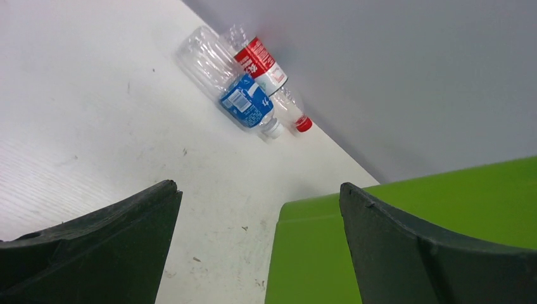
- From the viewpoint of someone looking back toward the camera, is the tall lime-green plastic bin near (478, 201) on their left or right?
= left
- To list the plastic bottle near (208, 63) ahead of the cap near (304, 123) when naming things across the image from one edge to the other, which edge, left or right, do you begin at?
= left
- If the plastic bottle near (208, 63) slides right in the image, does the sideways gap between it and the cap near (304, 123) get smaller?
= yes
